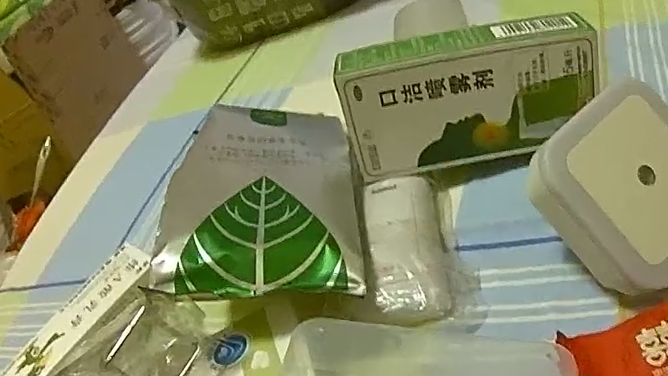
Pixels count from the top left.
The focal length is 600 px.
Were the brown cardboard box @ (71, 56) exchanged with an item placed at the very middle of the picture, in which direction, left or right, would the brown cardboard box @ (71, 56) be carried? Answer in JSON. -> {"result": "right"}
Which direction, left or right, would you tug the small green carton @ (477, 92) to get it nearer the middle of the image? Answer in JSON. -> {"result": "left"}
